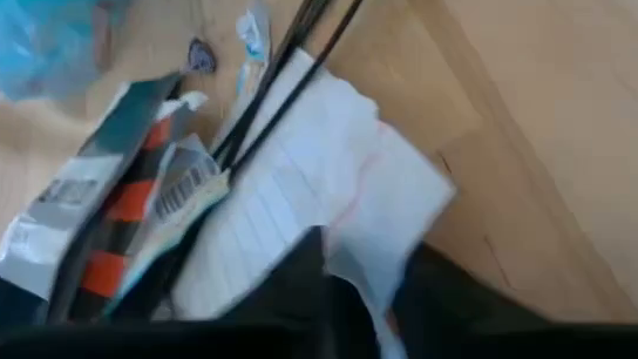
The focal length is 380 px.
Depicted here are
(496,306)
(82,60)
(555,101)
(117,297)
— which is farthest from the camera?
(82,60)

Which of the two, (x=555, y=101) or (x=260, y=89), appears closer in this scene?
(x=555, y=101)

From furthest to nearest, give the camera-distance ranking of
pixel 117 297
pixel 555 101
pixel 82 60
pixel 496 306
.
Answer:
pixel 82 60 > pixel 117 297 > pixel 555 101 > pixel 496 306

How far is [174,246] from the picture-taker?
0.164m

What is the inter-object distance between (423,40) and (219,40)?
0.117 meters

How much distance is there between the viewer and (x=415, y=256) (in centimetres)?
8.6

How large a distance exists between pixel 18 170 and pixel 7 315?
0.190 m

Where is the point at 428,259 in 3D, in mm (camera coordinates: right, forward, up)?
(23, 80, -17)

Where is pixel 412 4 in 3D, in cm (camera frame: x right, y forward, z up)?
(3.4, 13.4, 6.3)

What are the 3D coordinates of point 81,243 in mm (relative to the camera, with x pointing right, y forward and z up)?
(-108, 174, -29)

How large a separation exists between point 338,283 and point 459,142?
5.5cm

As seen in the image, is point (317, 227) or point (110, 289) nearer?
point (317, 227)

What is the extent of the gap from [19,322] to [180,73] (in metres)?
0.141

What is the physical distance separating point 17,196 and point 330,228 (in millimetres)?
311

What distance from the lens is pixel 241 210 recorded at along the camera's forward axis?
151 millimetres

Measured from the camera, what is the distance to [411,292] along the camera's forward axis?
90mm

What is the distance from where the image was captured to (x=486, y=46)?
0.114m

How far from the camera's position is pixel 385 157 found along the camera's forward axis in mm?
116

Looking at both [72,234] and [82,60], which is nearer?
[72,234]

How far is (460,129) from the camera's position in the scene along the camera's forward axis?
0.112m

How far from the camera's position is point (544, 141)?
0.098 metres

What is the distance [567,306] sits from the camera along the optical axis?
86 mm
